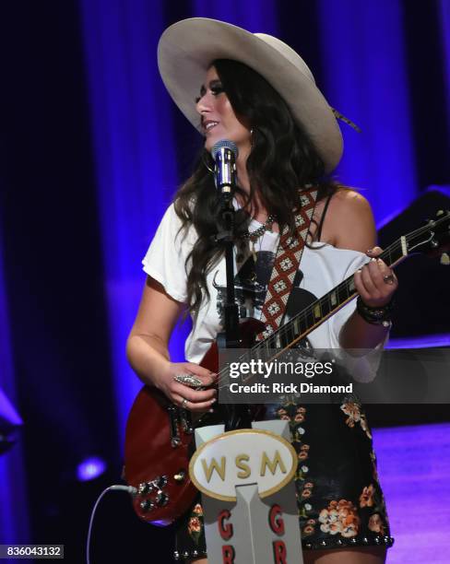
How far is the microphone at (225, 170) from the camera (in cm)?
1405.0
